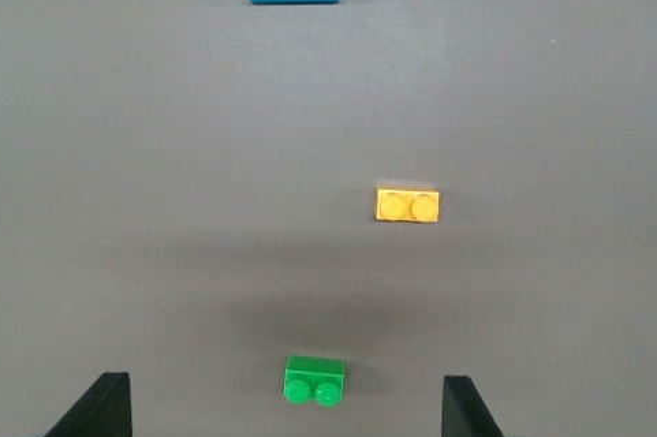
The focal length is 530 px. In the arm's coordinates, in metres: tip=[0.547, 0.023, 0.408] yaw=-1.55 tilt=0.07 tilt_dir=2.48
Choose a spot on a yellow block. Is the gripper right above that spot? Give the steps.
Yellow block: pixel (414, 205)
Spot straight below the gripper: (329, 191)
Error right in the image ≈ 0.087 m
Error up in the image ≈ -0.009 m
Image right, in the arm's axes = (cos(yaw), sin(yaw)) = (cos(-1.55), sin(-1.55)) = (0.021, -1.000)
Image up, in the arm's axes = (-sin(yaw), cos(yaw)) = (1.000, 0.021)
Move = error right · image right + error up · image up = 0.087 · (0.021, -1.000) + (-0.009) · (1.000, 0.021) = (-0.007, -0.087) m
New position = tip + move = (0.547, 0.023) + (-0.007, -0.087) = (0.540, -0.064) m
Distance to move = √((-0.007)² + (-0.087)²) = 0.087 m
Lined up (within 0.02 m)? 0.087 ≥ 0.02, so no
